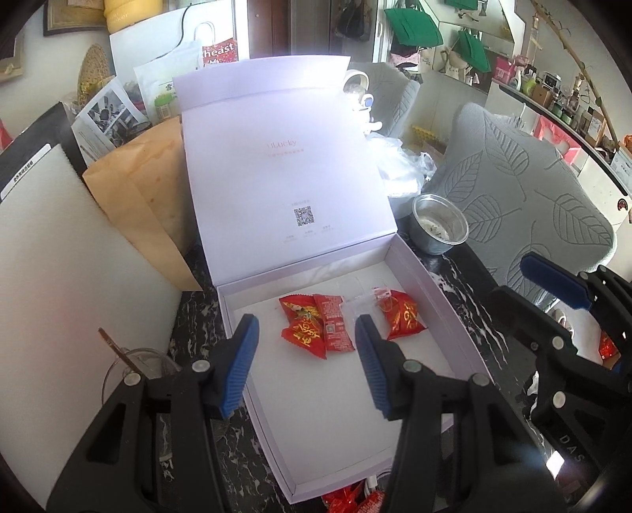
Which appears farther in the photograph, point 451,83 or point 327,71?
point 451,83

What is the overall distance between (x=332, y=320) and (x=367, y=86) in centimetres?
46.3

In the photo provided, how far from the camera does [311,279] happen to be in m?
0.29

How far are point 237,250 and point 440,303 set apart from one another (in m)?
0.22

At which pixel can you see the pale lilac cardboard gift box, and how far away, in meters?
(422,289), 0.260 meters

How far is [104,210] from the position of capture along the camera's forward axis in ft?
0.56

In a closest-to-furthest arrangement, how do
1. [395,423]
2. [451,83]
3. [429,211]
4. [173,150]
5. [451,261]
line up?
[395,423], [173,150], [451,261], [429,211], [451,83]

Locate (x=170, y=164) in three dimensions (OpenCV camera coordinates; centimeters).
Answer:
(-15.3, -10.0, 22.6)

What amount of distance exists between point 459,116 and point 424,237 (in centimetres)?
31.2

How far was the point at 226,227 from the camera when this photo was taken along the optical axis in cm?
23.8

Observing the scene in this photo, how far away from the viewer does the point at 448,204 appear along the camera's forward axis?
335mm

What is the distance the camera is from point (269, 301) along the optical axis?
0.932 ft

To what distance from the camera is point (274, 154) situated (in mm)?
255

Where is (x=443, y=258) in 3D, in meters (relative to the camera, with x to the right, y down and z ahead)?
(0.211, 0.007, 0.334)

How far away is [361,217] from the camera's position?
10.74 inches

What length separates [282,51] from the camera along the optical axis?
271.6 cm

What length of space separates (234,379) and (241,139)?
0.822 feet

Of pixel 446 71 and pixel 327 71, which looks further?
pixel 446 71

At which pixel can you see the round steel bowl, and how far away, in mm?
[439,229], 364 mm
